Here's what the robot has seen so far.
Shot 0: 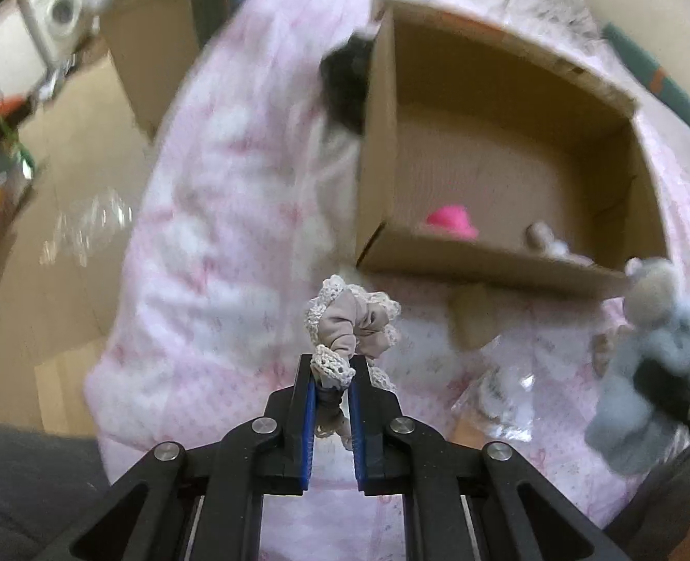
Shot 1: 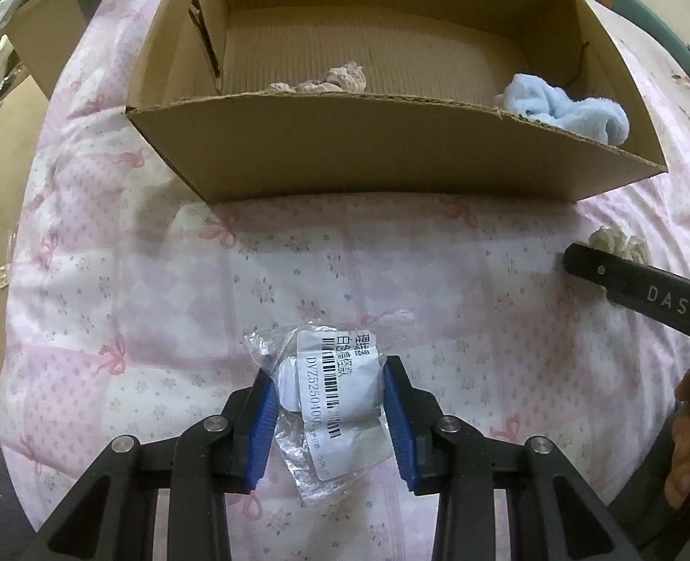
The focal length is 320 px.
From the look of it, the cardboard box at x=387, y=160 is 12.8 centimetres from the camera.
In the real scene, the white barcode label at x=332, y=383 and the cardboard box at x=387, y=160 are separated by 9.2 centimetres, point to point.
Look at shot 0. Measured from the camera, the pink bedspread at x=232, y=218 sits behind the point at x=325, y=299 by 10.0 centimetres.
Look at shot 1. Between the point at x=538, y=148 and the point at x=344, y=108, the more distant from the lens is the point at x=538, y=148.
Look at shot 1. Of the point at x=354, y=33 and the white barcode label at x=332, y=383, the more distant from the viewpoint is the point at x=354, y=33.
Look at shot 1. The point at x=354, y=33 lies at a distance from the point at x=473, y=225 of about 17.1 centimetres.
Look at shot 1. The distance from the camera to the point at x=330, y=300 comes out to 14.6 centimetres.
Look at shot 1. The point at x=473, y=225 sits 16.6 centimetres from the camera.
